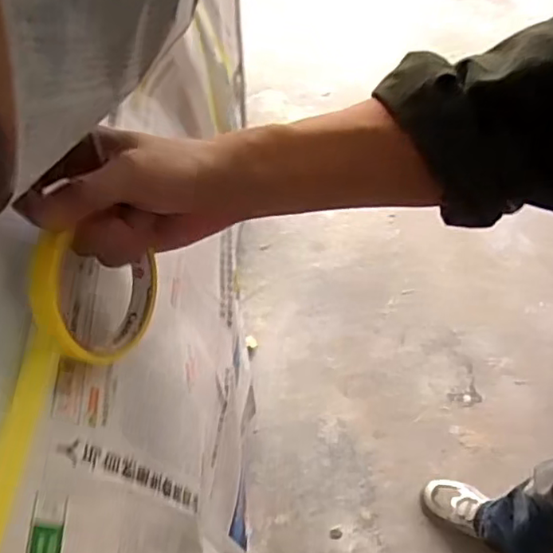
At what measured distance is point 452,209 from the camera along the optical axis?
405 mm

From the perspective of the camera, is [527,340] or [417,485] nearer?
[417,485]

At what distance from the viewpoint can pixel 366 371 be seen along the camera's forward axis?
141.7 centimetres

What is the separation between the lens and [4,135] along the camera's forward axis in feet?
0.758

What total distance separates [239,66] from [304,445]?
0.918 m

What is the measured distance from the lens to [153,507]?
0.363m

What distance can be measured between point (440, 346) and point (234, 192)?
3.887ft

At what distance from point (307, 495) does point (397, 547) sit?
223 mm

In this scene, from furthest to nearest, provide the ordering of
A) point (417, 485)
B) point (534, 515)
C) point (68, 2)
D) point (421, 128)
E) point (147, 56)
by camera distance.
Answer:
point (417, 485) → point (534, 515) → point (421, 128) → point (147, 56) → point (68, 2)

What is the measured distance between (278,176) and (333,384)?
1.087 metres

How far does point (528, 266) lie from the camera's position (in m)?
1.484

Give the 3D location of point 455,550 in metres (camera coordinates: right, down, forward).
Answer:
(0.385, 0.589, 1.227)

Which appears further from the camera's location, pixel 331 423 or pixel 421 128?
pixel 331 423

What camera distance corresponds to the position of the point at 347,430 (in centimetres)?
134.1

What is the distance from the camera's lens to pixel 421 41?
2103 mm

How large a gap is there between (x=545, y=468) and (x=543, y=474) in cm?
1.2

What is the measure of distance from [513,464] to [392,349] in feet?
1.238

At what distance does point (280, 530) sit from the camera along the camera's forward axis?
126.0 centimetres

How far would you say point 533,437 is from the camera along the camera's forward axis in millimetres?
1336

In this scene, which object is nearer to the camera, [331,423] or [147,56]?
[147,56]

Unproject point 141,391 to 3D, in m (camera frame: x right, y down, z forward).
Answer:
(-0.086, 0.074, 0.380)

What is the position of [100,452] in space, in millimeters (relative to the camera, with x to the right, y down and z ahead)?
(-99, 100, 331)

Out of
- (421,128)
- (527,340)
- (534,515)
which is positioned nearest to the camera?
(421,128)
